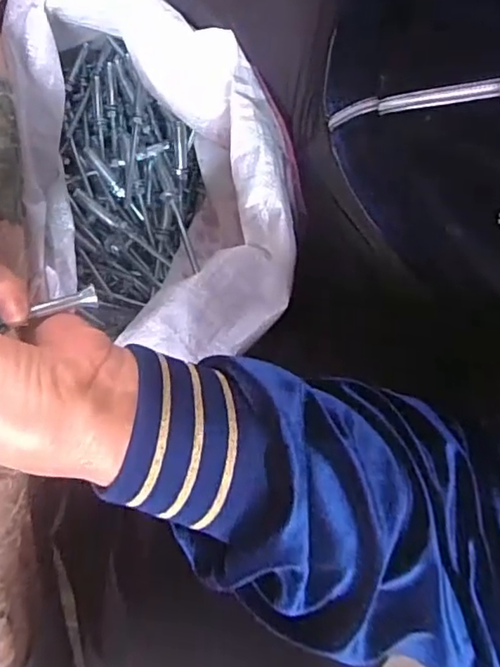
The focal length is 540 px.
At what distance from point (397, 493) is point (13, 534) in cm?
19.1

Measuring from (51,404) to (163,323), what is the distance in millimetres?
157

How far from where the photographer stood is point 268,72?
15.58 inches

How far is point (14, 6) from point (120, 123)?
0.629ft

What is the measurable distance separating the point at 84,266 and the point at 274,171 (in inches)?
9.66

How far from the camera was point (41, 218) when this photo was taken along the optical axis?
35.8 cm

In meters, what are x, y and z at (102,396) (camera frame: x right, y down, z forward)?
(-0.062, 0.023, 0.234)

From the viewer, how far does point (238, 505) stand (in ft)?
0.857

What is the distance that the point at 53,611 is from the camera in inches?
14.50

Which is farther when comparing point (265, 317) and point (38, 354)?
point (265, 317)

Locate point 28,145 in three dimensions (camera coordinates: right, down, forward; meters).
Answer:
(-0.162, -0.135, 0.357)

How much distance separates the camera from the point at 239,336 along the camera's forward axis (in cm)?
37.0

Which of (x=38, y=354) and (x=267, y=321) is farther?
(x=267, y=321)

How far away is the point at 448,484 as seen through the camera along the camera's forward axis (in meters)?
0.293

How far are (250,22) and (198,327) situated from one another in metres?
0.228

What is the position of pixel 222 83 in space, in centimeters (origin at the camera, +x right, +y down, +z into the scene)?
(-2.0, -20.9, 42.0)

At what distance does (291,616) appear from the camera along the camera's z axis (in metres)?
0.284

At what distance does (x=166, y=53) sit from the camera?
0.396 metres

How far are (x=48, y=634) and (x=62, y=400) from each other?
0.639ft

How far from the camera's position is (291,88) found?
399 mm
